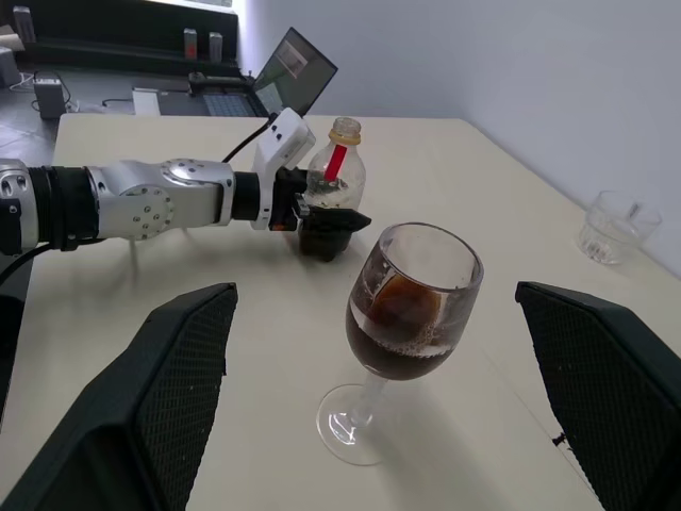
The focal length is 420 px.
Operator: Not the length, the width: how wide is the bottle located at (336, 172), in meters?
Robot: 0.053 meters
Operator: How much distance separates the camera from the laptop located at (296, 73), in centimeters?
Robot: 108.0 centimeters
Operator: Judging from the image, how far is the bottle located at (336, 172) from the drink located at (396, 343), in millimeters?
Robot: 234 millimeters
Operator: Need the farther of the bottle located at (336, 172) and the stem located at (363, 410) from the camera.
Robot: the bottle
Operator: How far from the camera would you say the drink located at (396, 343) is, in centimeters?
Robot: 22.9 centimeters
